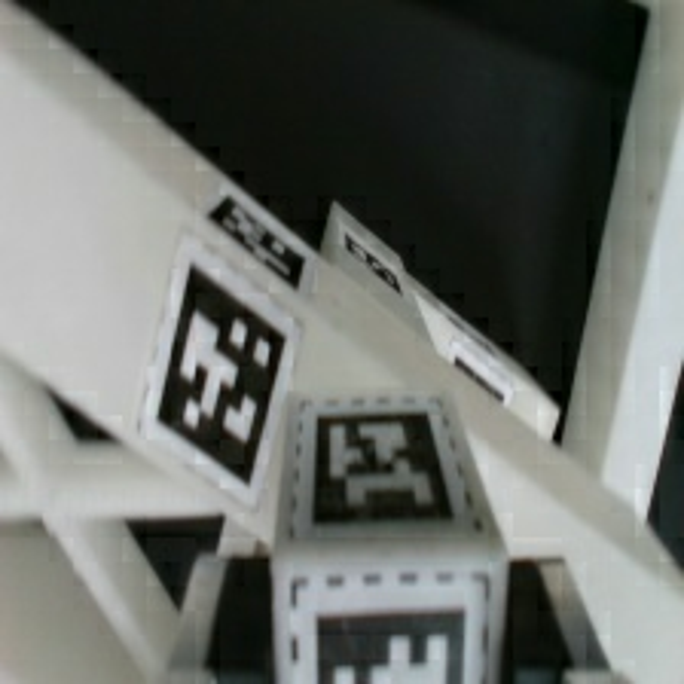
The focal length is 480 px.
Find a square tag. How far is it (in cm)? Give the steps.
Location: (221, 367)
Edge pixels: (157, 357), (285, 387)
Span in pixels = √((285 − 157)² + (387 − 357)²) = 131 px
Actual span ≈ 3.1 cm
Distance from the camera = focal length × actual span / span in pixels = 480 × 3.1 / 131 = 11.4 cm
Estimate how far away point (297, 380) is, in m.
0.115
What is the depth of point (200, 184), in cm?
11.3
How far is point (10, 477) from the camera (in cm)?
13.5
